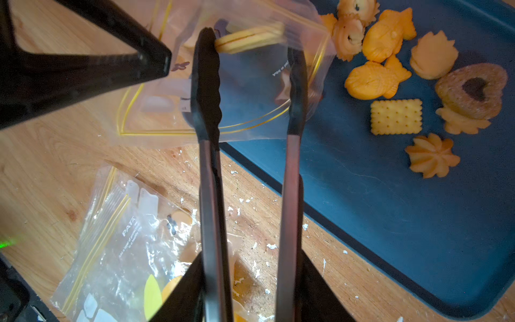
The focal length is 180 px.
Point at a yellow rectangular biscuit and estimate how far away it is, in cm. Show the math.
Location: (396, 117)
Edge pixels: (371, 118), (421, 116)
Span in the image = sqrt((421 - 371)**2 + (118 - 116)**2) = 50 px
Actual span ~ 4.9 cm
Depth = focal length * actual span / span in the image = 180 * 4.9 / 50 = 17.6 cm
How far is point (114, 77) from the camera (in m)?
0.093
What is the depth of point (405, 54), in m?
0.193
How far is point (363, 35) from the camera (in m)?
0.189
